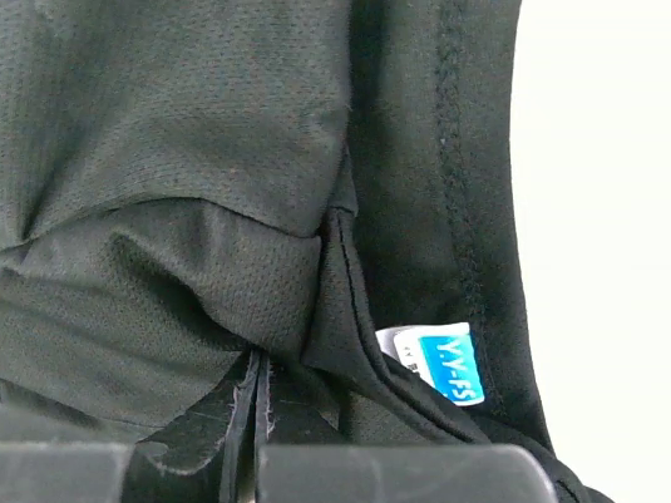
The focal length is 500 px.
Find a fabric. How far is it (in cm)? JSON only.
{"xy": [123, 192], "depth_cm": 10.3}
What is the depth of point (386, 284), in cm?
12.0
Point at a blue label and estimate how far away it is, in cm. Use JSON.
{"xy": [449, 353], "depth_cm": 12.2}
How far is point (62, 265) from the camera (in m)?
0.12
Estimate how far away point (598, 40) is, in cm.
8.0
